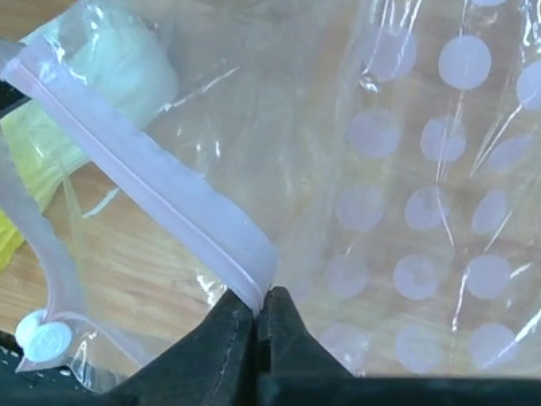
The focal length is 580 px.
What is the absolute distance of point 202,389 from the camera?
0.080m

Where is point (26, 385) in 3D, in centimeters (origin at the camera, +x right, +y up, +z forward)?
(-17.6, -13.1, 41.3)

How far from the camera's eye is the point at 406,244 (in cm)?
34.6

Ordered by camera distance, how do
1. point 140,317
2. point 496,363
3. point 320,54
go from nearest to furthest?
point 496,363 < point 320,54 < point 140,317

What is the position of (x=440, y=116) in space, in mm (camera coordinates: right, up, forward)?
(104, 53, 351)

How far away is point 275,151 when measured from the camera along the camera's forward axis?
37.0 centimetres

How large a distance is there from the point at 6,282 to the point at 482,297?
325 millimetres

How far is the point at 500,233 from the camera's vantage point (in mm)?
341

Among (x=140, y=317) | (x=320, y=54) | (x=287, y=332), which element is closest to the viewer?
(x=287, y=332)

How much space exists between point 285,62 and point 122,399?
32.4 cm

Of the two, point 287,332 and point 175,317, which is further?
point 175,317

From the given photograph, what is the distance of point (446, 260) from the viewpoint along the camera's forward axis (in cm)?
34.3

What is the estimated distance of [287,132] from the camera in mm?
370

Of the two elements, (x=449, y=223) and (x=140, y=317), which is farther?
(x=140, y=317)

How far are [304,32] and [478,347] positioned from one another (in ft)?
0.733

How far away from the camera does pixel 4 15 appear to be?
41.1cm

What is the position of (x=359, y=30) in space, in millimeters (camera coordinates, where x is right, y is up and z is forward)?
(56, 109, 367)

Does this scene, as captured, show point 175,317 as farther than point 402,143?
Yes

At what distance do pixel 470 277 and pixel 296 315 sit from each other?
0.253 metres

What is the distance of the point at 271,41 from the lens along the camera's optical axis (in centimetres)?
37.8

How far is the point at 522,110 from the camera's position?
0.341m

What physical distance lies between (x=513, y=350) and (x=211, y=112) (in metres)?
0.240

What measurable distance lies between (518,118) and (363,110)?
0.304 feet
